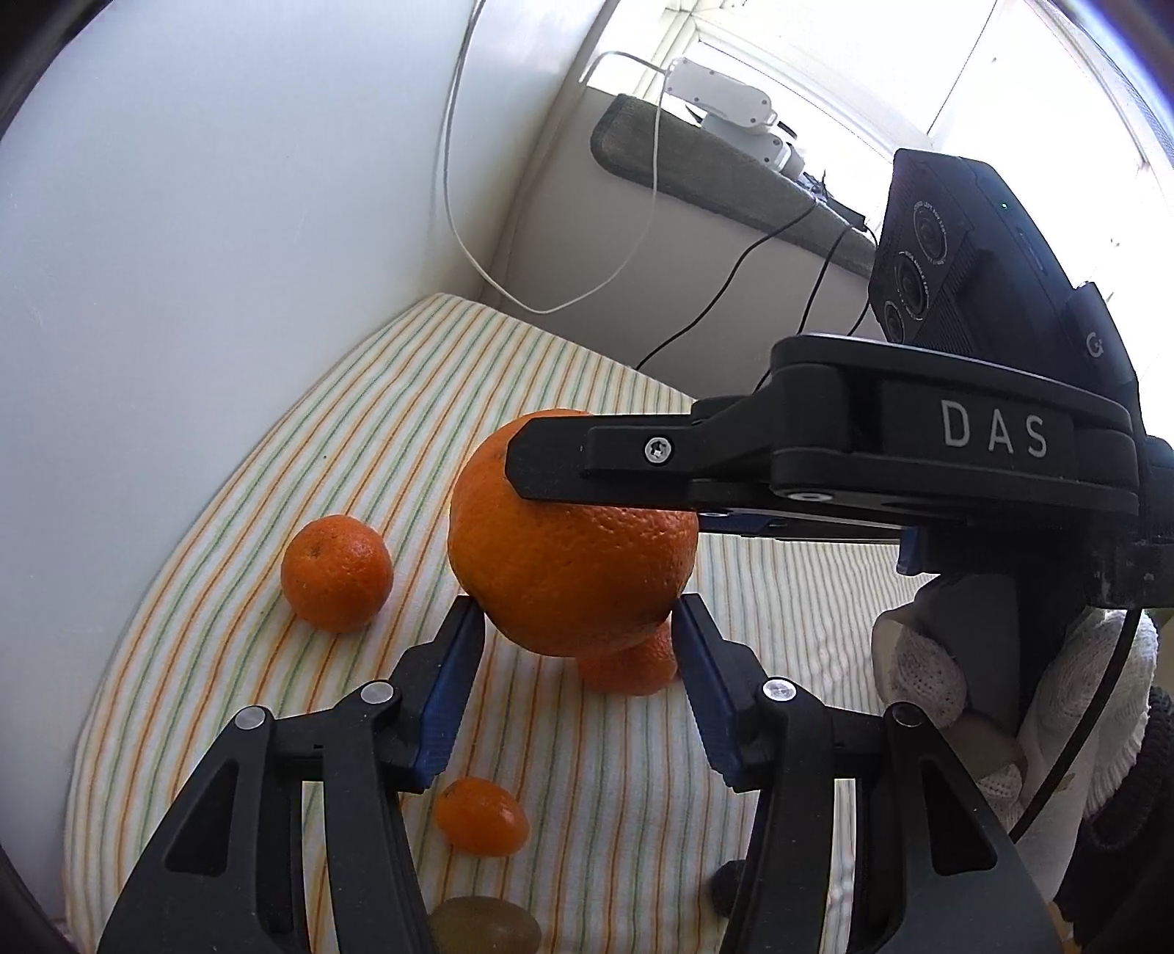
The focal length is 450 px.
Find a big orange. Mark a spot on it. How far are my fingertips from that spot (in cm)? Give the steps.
Where the fingertips would meet: pixel (579, 607), depth ≈ 13.1 cm
Big orange: pixel (573, 558), depth ≈ 10.2 cm
Forward = object depth - fingertip depth = 10.2 - 13.1 = -2.9 cm
Right of the fingertips ≈ -0.1 cm
Down from the fingertips ≈ -1.9 cm
Total distance = √(forward² + right² + down²) = √((-2.9)² + (-0.1)² + (-1.9)²) = 3.5 cm
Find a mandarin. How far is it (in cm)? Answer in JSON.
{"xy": [338, 573], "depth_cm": 12.4}
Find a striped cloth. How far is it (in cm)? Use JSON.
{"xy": [243, 588], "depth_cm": 12.8}
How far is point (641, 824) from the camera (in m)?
0.128
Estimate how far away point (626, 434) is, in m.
0.086
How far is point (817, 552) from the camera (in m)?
0.276
